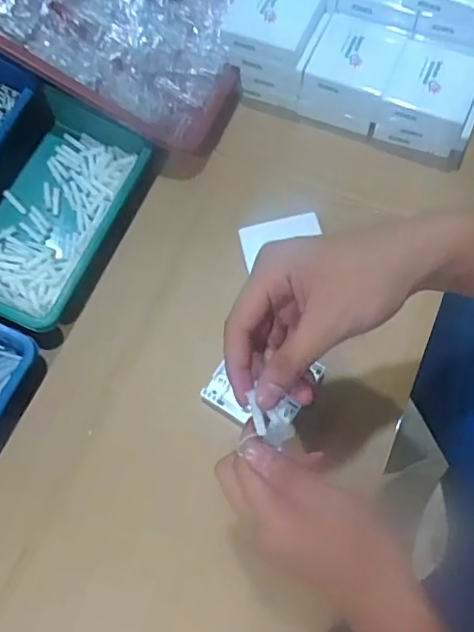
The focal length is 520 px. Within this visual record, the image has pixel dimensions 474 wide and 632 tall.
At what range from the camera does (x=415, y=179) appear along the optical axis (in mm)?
567

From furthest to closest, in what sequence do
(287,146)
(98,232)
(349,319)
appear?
(287,146) > (98,232) > (349,319)

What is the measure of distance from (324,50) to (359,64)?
3.9 cm

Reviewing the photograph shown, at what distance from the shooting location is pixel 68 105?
21.93 inches

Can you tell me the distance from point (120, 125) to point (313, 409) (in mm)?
350

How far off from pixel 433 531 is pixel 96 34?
2.037ft

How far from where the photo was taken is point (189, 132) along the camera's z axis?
60.5cm

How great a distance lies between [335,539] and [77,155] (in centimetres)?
47.2

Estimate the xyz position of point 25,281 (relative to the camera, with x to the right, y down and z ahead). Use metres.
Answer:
(-0.210, -0.033, 0.527)

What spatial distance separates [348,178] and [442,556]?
1.293 ft

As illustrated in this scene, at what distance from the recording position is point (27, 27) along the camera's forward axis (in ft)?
1.840

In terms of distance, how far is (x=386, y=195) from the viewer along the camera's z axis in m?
0.559

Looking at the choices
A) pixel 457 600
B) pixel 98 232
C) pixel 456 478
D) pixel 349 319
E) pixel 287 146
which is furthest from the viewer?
pixel 287 146

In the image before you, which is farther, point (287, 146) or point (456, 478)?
point (287, 146)

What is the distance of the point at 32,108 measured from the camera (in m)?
0.556

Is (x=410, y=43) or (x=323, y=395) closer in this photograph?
(x=323, y=395)

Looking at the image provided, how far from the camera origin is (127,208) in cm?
55.7

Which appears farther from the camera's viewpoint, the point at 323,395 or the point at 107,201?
the point at 107,201

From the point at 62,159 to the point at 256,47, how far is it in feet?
0.771

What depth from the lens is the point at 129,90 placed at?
58.0 centimetres

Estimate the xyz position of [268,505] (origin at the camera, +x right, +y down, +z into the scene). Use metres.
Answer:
(0.019, 0.114, 0.304)

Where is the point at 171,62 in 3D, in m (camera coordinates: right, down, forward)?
(-0.071, -0.278, 0.594)

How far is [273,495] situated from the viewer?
1.000 ft
